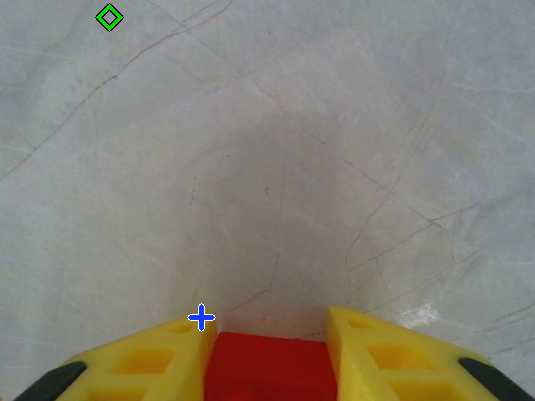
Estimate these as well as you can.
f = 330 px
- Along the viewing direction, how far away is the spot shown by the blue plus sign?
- 83 millimetres
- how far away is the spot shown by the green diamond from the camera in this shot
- 84 millimetres
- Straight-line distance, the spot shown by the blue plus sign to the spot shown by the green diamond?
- 81 millimetres
